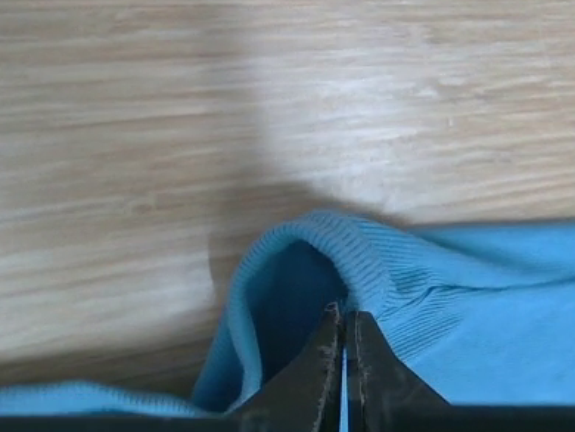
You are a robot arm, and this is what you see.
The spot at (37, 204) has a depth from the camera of 15.5 cm.
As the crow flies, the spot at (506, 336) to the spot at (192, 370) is 11.6 cm.
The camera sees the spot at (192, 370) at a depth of 18.5 cm.
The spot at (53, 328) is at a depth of 16.8 cm.
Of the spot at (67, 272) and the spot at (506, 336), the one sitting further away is the spot at (506, 336).
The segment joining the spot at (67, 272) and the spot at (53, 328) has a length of 1.8 cm.
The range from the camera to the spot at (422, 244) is 18.4 cm.
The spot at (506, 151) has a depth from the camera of 18.7 cm.
